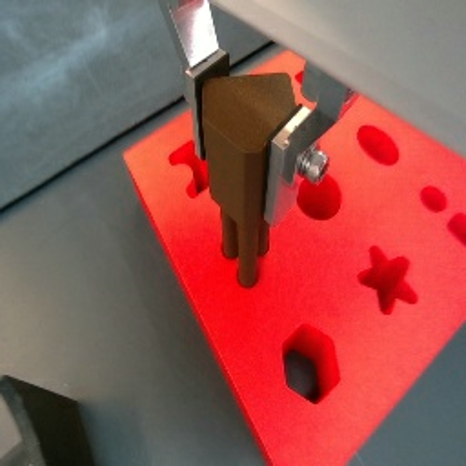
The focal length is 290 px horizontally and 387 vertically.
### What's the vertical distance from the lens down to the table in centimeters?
22.7 centimeters

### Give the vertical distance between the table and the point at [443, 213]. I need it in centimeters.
4.9 centimeters

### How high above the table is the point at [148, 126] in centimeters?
0.0 centimeters

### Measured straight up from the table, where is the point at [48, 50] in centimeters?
6.0 centimeters

